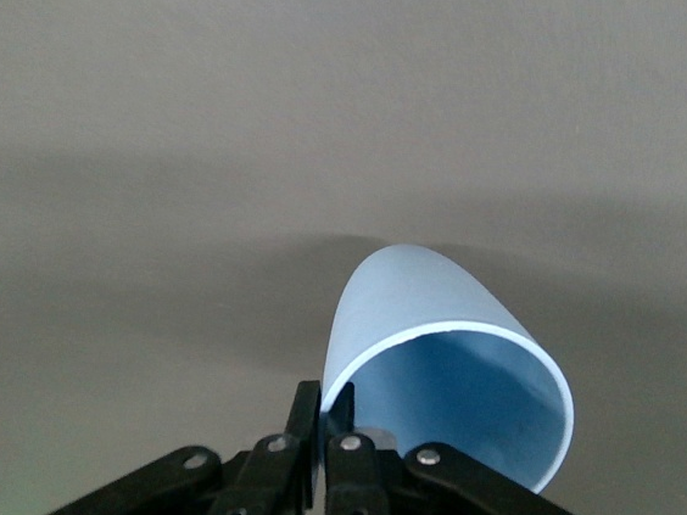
whether the spot at pixel 263,485 is farther from the viewer than the pale-blue cup near 431,319
Return a boolean.
False

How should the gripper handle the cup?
Pinch its wall gently, without squeezing hard.

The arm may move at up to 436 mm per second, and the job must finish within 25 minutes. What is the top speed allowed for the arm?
The arm may move at up to 436 mm per second.

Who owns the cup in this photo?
Can't tell from the photo.

How far away does the spot at pixel 115,256 sit from the point where this was shot? Report lengths in centimetres.
Roughly 29.2 cm.

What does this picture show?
A black gripper has its fingers at the rim of a pale-blue cup, against a plain grey background.

